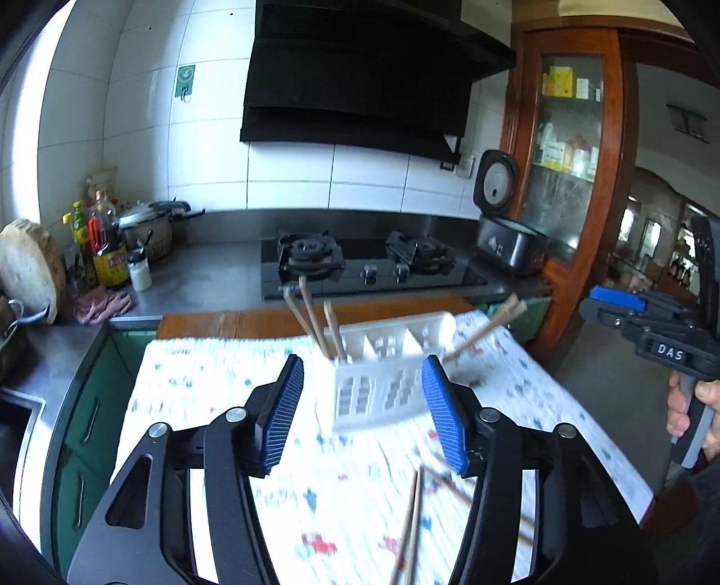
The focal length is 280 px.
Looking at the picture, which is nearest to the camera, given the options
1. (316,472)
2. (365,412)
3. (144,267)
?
(316,472)

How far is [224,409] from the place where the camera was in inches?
13.81

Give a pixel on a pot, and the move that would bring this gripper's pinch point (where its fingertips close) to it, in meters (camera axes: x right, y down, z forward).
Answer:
(149,224), offset (-0.688, -0.249, 0.549)

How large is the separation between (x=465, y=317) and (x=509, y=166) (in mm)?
866

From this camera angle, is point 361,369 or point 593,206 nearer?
point 361,369

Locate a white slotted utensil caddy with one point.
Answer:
[383, 368]

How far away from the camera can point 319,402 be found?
0.358 meters

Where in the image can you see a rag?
(101,306)

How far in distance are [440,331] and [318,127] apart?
0.846 metres

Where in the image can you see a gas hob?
(364, 266)

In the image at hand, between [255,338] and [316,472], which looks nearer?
[316,472]

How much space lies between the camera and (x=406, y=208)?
1.201 meters

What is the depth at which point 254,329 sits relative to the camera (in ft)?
1.757

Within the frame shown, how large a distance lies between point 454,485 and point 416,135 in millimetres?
1138

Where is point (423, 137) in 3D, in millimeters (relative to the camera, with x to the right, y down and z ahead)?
(251, -632, 1003)

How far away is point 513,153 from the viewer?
3.714 feet

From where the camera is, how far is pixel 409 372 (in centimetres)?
32.4

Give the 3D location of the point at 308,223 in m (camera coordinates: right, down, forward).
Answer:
(-0.217, -0.268, 1.070)

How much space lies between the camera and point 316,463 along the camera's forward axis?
30.3 centimetres

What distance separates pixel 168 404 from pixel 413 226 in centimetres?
114.5

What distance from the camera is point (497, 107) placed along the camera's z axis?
1.065 m

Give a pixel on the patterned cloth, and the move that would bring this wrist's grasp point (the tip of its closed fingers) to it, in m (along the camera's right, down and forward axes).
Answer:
[216,386], offset (-0.237, 0.120, 0.254)
